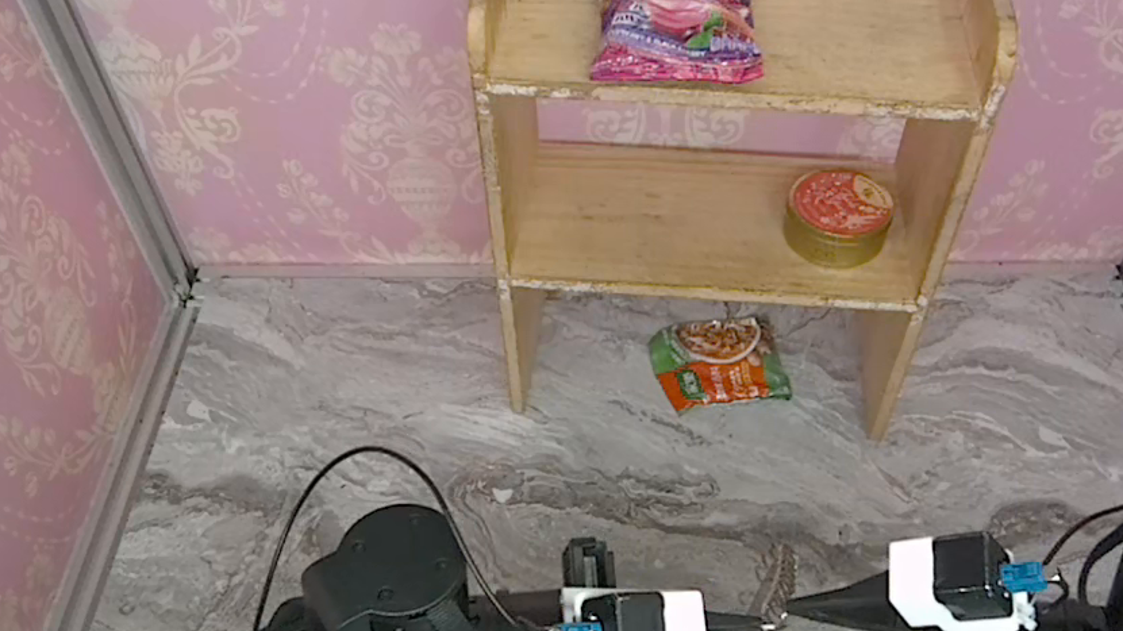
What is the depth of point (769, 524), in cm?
101.0
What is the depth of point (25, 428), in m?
0.962
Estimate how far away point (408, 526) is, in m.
0.452
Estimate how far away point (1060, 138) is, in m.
1.111
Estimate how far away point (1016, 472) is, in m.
1.049
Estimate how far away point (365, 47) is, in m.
1.041
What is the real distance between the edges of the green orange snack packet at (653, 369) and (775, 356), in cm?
13.9
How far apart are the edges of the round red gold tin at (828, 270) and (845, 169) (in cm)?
10.3
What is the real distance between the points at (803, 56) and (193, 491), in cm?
73.2
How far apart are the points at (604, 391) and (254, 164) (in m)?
0.477
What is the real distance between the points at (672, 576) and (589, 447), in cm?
16.8
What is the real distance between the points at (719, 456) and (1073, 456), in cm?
37.7
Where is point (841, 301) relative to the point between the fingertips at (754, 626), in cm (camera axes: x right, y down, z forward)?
13.5, -19.8, 37.8
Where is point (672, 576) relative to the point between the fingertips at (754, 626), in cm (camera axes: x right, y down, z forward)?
-1.5, 6.7, 44.8
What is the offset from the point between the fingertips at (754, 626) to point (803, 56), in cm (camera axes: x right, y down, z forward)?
7.6, -38.4, 25.2
